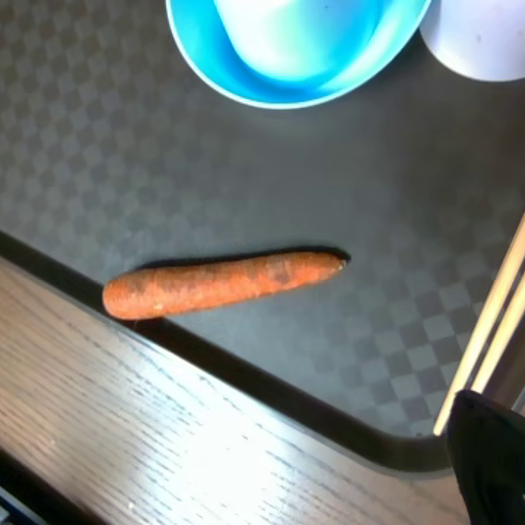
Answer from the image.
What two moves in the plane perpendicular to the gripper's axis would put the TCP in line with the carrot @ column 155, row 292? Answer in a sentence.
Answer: Move the gripper 29 millimetres to the left and 52 millimetres down.
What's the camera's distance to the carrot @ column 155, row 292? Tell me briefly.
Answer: 259 millimetres or so.
